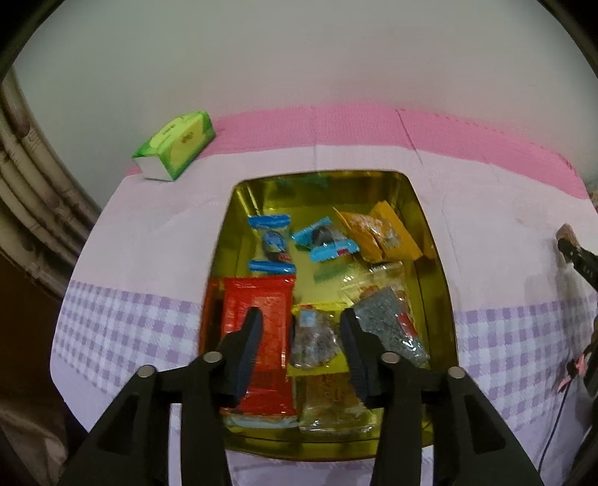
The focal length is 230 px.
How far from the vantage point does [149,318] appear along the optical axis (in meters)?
0.20

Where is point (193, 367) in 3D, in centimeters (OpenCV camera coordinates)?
(-3.8, 4.4, 6.8)

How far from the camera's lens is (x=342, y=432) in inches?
4.84

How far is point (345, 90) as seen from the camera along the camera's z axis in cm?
35.9

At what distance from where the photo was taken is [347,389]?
13.5cm

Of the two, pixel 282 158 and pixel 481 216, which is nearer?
pixel 481 216

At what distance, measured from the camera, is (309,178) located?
0.22 meters

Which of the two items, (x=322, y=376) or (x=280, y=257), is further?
(x=280, y=257)

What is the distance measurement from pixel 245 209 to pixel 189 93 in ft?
1.18

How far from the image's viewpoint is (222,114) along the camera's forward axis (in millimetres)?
420

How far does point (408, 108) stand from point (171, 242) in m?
0.47

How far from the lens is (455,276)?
0.614 feet

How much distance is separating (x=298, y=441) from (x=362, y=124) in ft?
1.42

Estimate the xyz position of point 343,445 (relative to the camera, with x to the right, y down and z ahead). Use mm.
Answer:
(34, 152, 121)

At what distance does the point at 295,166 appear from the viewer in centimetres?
30.0

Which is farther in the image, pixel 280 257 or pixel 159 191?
pixel 159 191

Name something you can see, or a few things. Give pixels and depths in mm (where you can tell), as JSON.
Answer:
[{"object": "gold tin", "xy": [433, 239]}, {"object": "yellow-edged clear packet", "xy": [316, 342]}, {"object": "red pack", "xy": [274, 333], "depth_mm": 155}]

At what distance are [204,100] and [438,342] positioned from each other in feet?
1.80
